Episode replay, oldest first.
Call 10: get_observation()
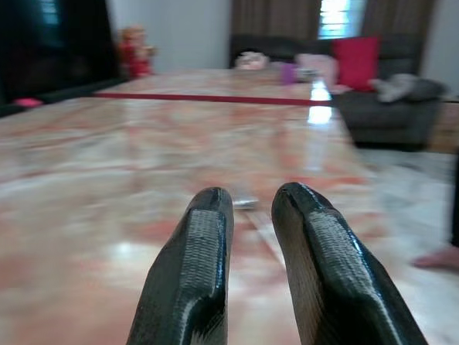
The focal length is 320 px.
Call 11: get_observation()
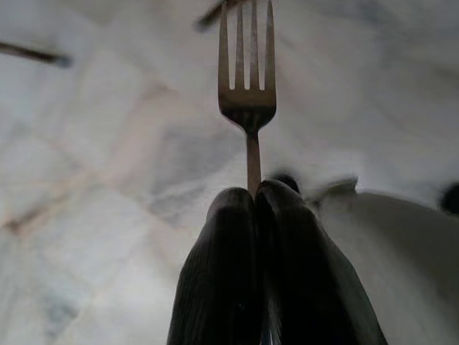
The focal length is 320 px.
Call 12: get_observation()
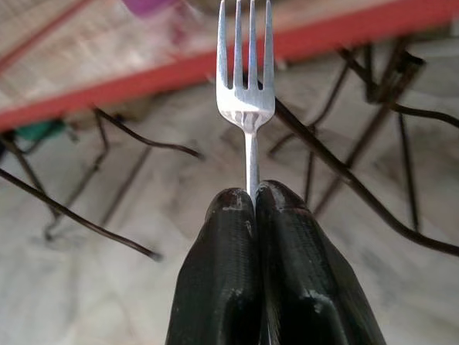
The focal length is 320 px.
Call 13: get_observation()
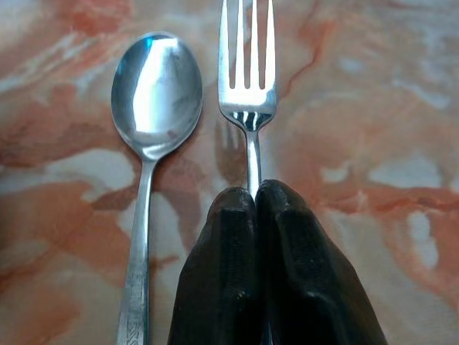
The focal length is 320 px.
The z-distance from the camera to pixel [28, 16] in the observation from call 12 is 0.876 metres.
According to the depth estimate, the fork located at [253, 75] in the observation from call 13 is 0.140 metres from the camera.
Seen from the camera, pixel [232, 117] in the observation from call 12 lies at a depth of 0.118 metres.
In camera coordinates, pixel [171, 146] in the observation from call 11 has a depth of 0.689 metres.
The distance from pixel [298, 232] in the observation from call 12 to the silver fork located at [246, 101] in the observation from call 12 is 0.068 metres.
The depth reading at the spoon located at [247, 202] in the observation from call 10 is 0.399 metres.
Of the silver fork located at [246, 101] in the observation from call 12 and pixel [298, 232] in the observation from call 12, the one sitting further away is the silver fork located at [246, 101] in the observation from call 12.
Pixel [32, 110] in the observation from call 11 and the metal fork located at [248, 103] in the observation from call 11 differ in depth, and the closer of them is the metal fork located at [248, 103] in the observation from call 11.
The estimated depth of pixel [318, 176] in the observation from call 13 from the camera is 0.140 metres.
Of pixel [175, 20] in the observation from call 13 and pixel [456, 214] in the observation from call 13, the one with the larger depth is pixel [175, 20] in the observation from call 13.
